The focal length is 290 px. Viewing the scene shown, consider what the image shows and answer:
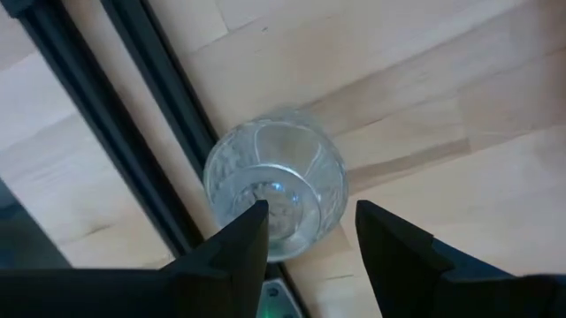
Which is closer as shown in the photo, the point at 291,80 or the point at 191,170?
the point at 291,80

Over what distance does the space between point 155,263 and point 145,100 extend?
0.472 ft

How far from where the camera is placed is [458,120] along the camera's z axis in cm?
19.3

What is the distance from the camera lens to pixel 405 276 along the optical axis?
0.071 meters

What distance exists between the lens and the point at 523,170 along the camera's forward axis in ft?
0.663

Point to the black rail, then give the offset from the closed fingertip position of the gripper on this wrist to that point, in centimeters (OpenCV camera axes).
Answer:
(122,139), offset (-12.7, -3.5, 9.4)

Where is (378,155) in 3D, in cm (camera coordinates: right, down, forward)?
(6.8, -0.5, 20.7)

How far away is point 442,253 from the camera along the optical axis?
6.5cm

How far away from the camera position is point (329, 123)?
20.1 cm

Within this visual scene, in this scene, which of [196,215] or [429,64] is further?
[196,215]

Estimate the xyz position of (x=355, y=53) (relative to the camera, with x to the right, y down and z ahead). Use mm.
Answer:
(45, -70, 183)

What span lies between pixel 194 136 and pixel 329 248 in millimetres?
142

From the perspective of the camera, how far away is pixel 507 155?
19.9cm

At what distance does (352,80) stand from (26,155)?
0.263 m

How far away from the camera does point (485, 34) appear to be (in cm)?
17.4

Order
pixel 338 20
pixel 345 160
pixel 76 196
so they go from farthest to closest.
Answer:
1. pixel 76 196
2. pixel 345 160
3. pixel 338 20

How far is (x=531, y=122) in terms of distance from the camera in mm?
189
